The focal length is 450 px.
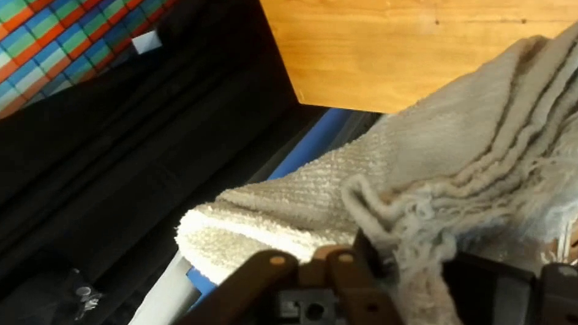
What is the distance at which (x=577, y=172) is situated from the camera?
128 millimetres

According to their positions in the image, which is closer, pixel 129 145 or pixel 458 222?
pixel 458 222

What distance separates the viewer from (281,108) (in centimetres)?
86.9

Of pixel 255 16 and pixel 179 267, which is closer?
pixel 255 16

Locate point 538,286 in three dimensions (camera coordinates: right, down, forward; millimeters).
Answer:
(62, 31, 110)

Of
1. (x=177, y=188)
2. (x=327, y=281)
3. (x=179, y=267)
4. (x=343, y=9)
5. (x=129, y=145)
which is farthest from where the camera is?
(x=179, y=267)

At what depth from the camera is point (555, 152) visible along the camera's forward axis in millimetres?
135

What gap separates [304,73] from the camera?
674mm

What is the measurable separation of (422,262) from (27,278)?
59.3 centimetres

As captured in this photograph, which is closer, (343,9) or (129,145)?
(343,9)

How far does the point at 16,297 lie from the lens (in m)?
0.565

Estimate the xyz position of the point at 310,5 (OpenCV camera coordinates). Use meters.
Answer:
(0.028, -0.197, 0.570)

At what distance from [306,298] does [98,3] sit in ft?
2.410

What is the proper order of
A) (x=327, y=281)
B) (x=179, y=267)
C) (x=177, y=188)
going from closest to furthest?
(x=327, y=281) → (x=177, y=188) → (x=179, y=267)

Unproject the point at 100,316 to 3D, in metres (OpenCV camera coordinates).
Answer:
(-0.288, 0.235, 0.686)

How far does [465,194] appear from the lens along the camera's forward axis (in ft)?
0.451

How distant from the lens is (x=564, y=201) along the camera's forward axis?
0.130m

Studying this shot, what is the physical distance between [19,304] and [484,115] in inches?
24.17

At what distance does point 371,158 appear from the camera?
16.4 cm

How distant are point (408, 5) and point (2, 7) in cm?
53.3

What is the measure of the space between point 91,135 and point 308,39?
0.319 m

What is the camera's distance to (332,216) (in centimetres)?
15.9

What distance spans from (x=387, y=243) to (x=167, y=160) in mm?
626
